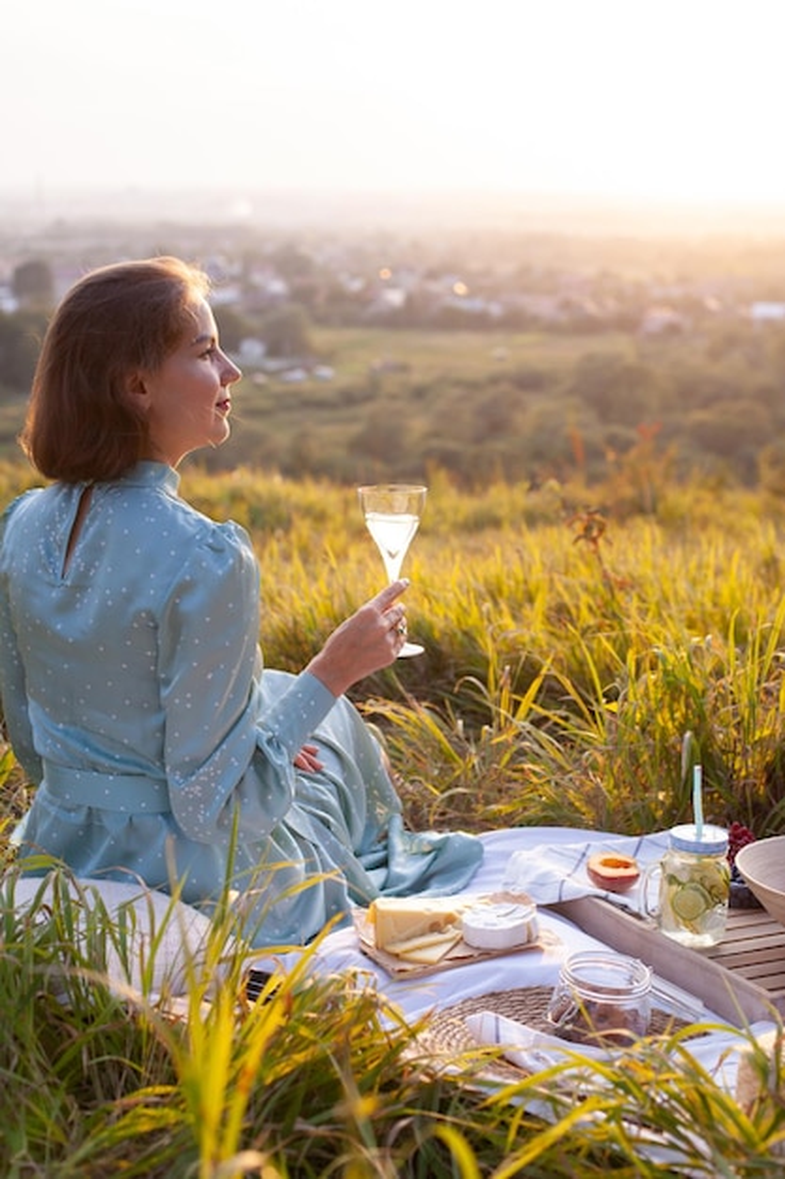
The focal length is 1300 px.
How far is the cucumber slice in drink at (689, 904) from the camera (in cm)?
225.0
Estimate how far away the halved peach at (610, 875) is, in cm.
257.2
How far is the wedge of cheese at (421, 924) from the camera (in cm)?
236.7
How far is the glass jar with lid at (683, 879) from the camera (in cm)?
225.4
